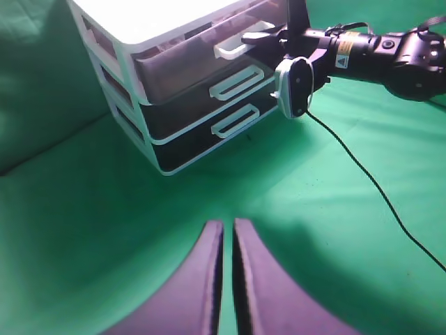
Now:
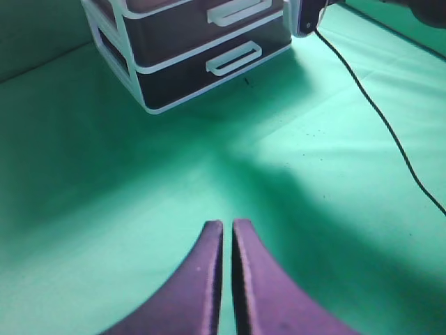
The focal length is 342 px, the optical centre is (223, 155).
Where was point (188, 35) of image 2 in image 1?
[194, 109]
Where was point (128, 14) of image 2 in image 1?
[145, 102]
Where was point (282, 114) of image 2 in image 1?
[282, 166]
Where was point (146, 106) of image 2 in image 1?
[161, 169]
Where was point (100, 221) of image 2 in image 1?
[128, 280]
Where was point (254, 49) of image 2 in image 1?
[252, 111]
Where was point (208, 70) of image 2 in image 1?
[213, 133]
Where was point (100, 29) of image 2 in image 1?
[117, 106]
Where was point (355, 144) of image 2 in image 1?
[350, 190]
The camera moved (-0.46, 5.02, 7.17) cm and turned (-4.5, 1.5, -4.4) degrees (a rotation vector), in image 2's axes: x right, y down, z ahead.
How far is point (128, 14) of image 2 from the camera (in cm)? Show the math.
Same point in image 1: (145, 102)
Lens distortion: small
Without the rotation = (145, 102) rotated by (4.5, -1.5, 4.4) degrees = (140, 67)
Parallax in y = 67 − 14 = 53 px
Pixels from centre = 67 − 155 = -88 px
Depth = (focal length × move down − pixels from centre × move ahead) / parallax = (342 × 5.02 − (-88) × 7.17) / 53 = (1716.84 − (-630.96)) / 53 = 2347.8 / 53 = 44.3 cm
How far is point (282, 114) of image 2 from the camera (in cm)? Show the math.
Same point in image 1: (282, 166)
Lens distortion: small
Without the rotation = (282, 166) rotated by (4.5, -1.5, 4.4) degrees = (273, 143)
Parallax in y = 143 − 114 = 29 px
Pixels from centre = 143 − 155 = -12 px
Depth = (focal length × move down − pixels from centre × move ahead) / parallax = (342 × 5.02 − (-12) × 7.17) / 29 = (1716.84 − (-86.04)) / 29 = 1802.88 / 29 = 62.2 cm
